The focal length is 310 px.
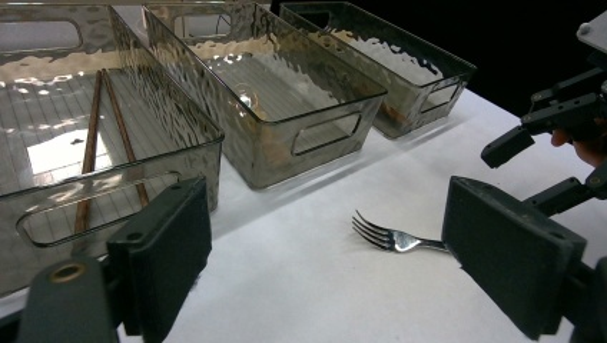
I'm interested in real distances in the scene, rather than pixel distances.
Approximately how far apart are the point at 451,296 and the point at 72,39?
18.32 inches

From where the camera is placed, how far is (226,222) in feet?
0.824

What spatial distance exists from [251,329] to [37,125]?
0.888 feet

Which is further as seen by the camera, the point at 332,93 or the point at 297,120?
the point at 332,93

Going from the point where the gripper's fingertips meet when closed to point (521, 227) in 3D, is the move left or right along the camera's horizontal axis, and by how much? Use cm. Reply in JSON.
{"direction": "right", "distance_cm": 4.1}

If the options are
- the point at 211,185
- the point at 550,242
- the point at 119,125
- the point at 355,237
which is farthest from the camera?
the point at 119,125

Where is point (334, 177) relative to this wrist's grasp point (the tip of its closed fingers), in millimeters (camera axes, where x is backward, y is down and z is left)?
(-203, -1, -22)

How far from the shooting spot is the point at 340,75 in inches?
13.93

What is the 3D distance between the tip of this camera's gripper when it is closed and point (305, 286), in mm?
135

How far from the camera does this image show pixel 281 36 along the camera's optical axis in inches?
16.33

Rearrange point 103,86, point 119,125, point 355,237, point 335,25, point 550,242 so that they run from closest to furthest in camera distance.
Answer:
point 550,242 → point 355,237 → point 119,125 → point 103,86 → point 335,25

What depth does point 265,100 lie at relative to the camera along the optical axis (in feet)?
1.293

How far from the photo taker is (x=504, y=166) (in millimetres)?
396

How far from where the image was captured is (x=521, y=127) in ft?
0.871

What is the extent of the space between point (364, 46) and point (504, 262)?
534mm

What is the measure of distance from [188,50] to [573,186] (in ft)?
1.088

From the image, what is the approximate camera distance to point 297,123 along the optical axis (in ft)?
0.813

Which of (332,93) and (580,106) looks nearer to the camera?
(580,106)

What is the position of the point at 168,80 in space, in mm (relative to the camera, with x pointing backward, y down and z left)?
(-259, -76, 113)

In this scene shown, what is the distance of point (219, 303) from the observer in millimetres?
203

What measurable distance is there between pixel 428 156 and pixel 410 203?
98 millimetres

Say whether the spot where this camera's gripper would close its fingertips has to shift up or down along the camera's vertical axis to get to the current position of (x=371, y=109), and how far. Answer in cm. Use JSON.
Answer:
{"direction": "up", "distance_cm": 7.0}

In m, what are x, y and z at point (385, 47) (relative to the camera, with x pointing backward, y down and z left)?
(-0.517, -0.207, -0.137)

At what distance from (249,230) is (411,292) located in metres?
0.135

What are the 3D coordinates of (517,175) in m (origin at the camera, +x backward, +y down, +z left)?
(-0.387, 0.004, -0.269)

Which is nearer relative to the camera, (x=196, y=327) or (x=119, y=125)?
(x=196, y=327)

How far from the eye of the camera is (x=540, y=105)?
261 millimetres
